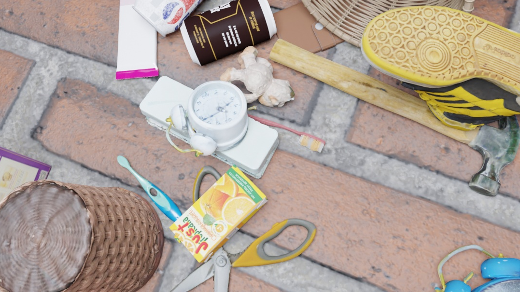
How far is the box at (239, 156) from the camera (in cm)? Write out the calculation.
Opposite edges: (146, 95), (272, 157)
Actual span ≈ 19.8 cm
Span in the image = √((272 - 146)² + (157 - 95)²) = 140 px
Focal length ≈ 440 px
Distance = focal length × actual span / span in the image = 440 × 19.8 / 140 = 62.2 cm
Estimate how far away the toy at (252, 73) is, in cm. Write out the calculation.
Opposite edges: (240, 53), (292, 100)
Actual span ≈ 10.0 cm
Span in the image = √((292 - 240)² + (100 - 53)²) = 70 px
Distance = focal length × actual span / span in the image = 440 × 10.0 / 70 = 62.9 cm
